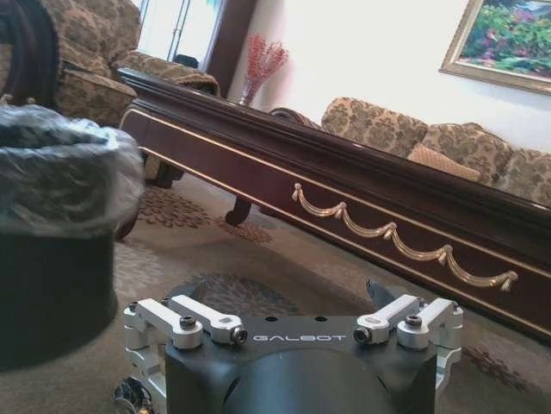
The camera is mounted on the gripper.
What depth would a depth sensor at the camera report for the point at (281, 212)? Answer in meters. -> 0.79
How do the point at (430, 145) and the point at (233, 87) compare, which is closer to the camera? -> point at (430, 145)
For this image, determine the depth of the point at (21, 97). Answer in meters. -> 1.13
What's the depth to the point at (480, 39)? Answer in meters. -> 2.41
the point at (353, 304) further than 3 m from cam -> no
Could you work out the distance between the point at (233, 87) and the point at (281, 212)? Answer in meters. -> 2.87
